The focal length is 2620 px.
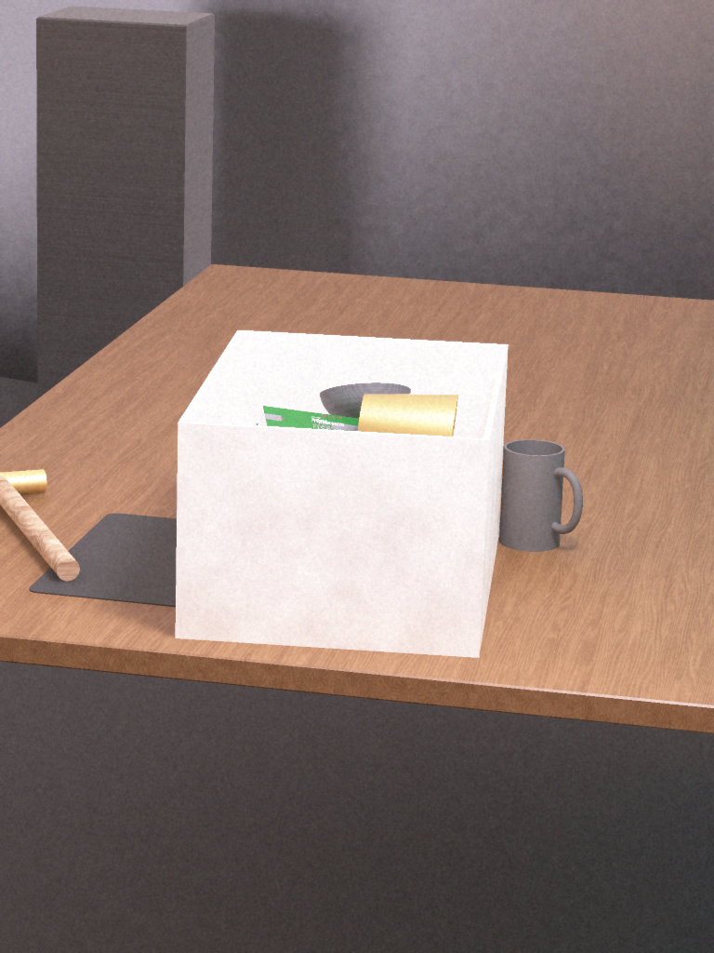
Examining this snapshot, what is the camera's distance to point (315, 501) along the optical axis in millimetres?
2528

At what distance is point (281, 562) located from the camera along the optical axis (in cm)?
254.9

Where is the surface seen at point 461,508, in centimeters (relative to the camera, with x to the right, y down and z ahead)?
(10.1, 3.1, 251.5)

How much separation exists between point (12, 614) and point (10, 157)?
397.8 cm

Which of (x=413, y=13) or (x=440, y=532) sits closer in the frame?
(x=440, y=532)

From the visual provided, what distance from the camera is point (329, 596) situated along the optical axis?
2553 millimetres

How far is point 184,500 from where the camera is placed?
2.541 meters

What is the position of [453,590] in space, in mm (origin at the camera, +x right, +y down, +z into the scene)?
(93, 110, 2539)

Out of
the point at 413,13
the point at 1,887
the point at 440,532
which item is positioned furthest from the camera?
the point at 413,13

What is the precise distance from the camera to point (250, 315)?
396.0 centimetres

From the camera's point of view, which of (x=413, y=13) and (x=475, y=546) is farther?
(x=413, y=13)

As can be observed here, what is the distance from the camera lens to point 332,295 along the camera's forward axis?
4.117 m

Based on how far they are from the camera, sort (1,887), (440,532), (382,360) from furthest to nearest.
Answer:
(1,887) > (382,360) > (440,532)

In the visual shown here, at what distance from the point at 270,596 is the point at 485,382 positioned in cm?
45.4

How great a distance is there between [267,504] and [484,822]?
163.7 cm

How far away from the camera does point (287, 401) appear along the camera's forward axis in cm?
291.3

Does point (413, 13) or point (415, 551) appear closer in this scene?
point (415, 551)

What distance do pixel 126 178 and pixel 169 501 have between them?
112.31 inches

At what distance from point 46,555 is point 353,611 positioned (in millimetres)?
388

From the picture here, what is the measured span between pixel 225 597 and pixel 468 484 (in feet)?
0.873

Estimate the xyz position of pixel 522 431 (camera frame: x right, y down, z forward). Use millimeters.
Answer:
(212, -58, 3370)

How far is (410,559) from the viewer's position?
2.534 meters

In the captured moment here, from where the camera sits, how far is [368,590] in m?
2.547
